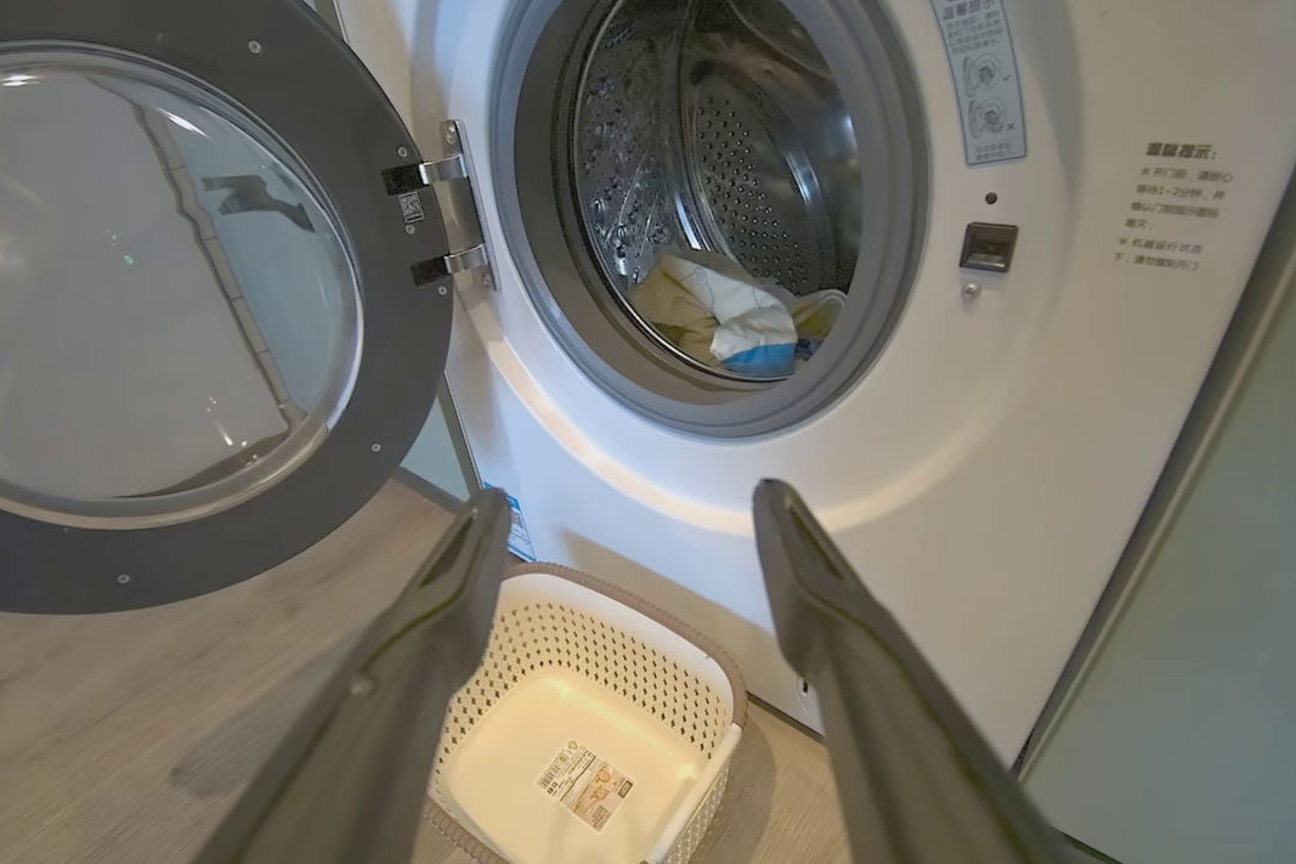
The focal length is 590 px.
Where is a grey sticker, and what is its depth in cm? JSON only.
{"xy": [995, 136], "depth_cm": 24.7}
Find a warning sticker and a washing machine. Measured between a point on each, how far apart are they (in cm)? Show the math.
Warning sticker: pixel (584, 783), depth ≈ 55.0 cm
Washing machine: pixel (218, 224), depth ≈ 37.8 cm
Gap in the image plane ≈ 51.9 cm
Depth gap = 55.0 - 37.8 = 17.2 cm
Distance = √(gap in the image plane² + depth gap²) = √(51.9² + 17.2²) = 54.7 cm
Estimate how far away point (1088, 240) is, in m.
0.231
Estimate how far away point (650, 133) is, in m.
0.653
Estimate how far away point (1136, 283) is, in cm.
22.8
